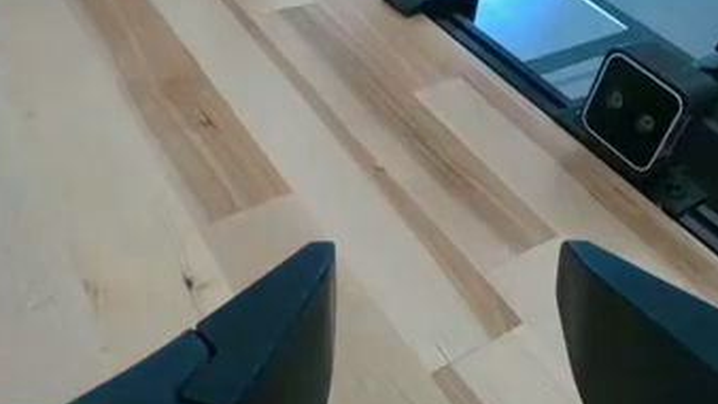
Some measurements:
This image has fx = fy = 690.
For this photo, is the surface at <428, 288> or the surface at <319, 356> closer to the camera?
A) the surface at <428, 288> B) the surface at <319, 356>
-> B
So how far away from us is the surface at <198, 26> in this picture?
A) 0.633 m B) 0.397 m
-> B
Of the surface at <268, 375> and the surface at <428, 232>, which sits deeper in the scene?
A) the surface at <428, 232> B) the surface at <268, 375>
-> A
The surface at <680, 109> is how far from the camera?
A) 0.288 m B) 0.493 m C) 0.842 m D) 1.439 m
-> A
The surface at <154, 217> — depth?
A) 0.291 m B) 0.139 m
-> A
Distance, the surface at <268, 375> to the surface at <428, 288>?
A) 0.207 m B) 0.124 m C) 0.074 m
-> A
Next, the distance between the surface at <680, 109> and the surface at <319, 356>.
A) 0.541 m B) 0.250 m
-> B
